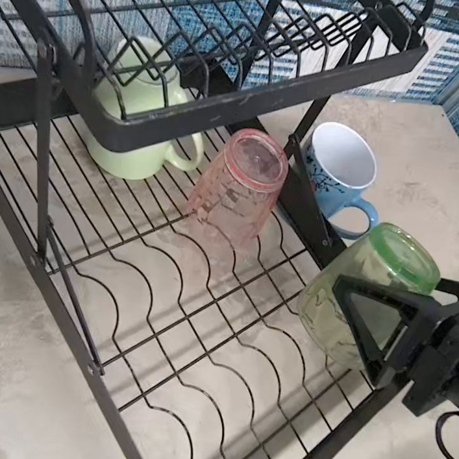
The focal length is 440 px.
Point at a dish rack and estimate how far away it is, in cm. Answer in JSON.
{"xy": [228, 403], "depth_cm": 41.0}
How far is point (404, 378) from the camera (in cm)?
30.3
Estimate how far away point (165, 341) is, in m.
0.411
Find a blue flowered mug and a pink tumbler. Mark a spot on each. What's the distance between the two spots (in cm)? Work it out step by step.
Blue flowered mug: at (340, 162), depth ~ 49.6 cm
Pink tumbler: at (232, 200), depth ~ 40.8 cm
Offset across the image ~ 13.6 cm
Depth offset = 49.6 - 40.8 = 8.8 cm
Total distance = sqrt(offset across the image**2 + depth offset**2) = sqrt(13.6**2 + 8.8**2) = 16.2 cm
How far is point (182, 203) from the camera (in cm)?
47.8
